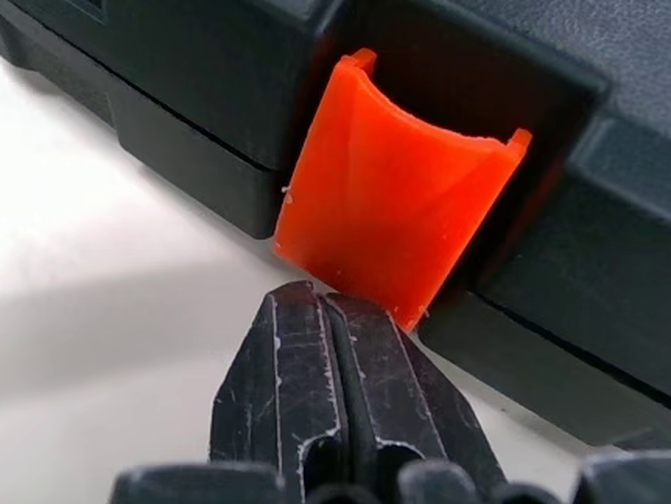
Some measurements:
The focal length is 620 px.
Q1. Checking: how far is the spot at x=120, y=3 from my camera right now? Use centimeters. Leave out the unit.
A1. 9.1

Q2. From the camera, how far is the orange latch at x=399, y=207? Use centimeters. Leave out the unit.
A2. 8.3

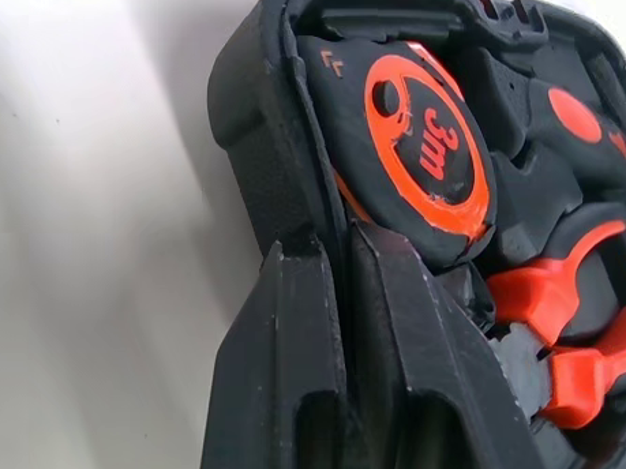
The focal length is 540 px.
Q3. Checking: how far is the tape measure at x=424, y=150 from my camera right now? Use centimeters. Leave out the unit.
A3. 11.7

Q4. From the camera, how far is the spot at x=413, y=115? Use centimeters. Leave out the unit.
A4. 11.8

